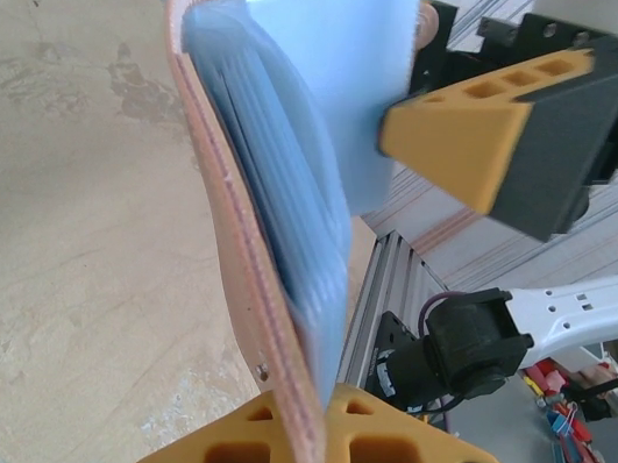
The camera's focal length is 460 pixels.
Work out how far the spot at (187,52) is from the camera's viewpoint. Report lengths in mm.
about 76 millimetres

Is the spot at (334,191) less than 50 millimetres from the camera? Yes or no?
no

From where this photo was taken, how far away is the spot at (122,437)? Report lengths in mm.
about 267 millimetres

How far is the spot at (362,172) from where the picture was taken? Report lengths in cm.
about 15.6 centimetres

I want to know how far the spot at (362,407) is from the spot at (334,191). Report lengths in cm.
about 3.9 centimetres

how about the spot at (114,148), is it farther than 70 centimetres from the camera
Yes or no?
no

